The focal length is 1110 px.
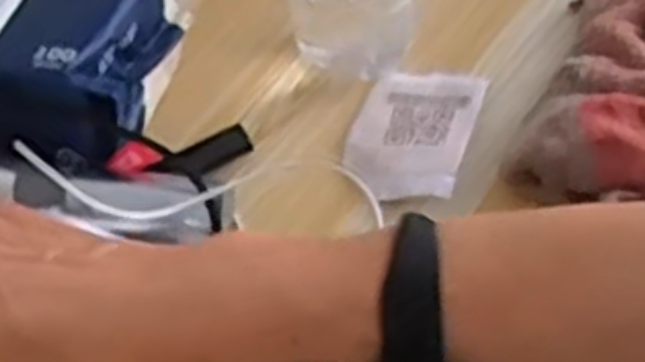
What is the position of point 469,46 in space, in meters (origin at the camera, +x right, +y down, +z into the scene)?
(0.082, -0.075, 0.620)

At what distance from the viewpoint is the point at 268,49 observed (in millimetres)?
620

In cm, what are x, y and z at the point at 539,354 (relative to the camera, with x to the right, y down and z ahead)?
(7.2, 5.7, 36.2)

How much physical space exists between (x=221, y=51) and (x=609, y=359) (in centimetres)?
34.8

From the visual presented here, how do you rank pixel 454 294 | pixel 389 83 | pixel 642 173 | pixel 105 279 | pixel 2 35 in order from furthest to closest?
pixel 389 83 > pixel 2 35 > pixel 642 173 > pixel 105 279 > pixel 454 294

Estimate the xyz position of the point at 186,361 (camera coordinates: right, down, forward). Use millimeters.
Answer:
(-46, 62, 388)

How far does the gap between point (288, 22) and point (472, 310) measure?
0.292 m

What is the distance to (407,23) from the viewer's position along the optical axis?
60.7 centimetres

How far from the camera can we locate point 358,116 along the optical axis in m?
0.583

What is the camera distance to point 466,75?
59.3 centimetres

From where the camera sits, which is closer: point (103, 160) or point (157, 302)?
point (157, 302)

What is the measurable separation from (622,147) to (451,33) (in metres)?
0.159

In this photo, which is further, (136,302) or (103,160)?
(103,160)

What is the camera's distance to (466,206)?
0.538 meters

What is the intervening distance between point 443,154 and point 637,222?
0.672ft

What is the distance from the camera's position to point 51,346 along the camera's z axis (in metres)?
0.392

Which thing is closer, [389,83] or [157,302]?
[157,302]

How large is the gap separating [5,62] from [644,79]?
0.980 ft

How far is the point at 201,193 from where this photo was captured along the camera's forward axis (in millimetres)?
512

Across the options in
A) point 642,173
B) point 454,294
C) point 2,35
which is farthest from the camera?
point 2,35

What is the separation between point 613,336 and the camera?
1.135 feet

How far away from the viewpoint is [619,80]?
0.539 m

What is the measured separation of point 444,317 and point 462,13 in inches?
11.62
